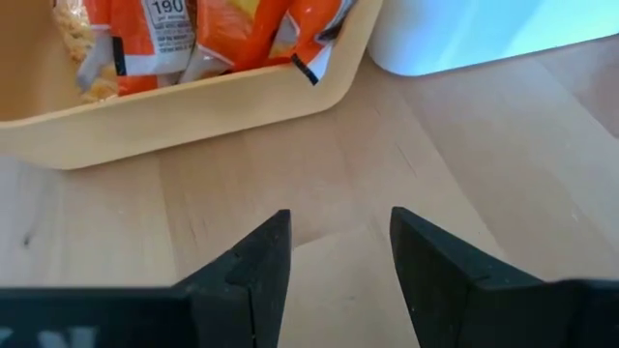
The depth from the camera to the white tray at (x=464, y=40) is 0.17 meters.
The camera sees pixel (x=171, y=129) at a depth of 0.14 meters.
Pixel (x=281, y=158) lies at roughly 0.17 meters from the camera.
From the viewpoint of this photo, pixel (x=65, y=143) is 0.13 meters away.
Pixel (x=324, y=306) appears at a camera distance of 0.13 meters.
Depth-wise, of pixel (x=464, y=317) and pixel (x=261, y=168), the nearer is pixel (x=464, y=317).
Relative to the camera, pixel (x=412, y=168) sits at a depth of 0.16 meters.
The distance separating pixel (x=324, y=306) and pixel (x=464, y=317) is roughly 0.08 meters.
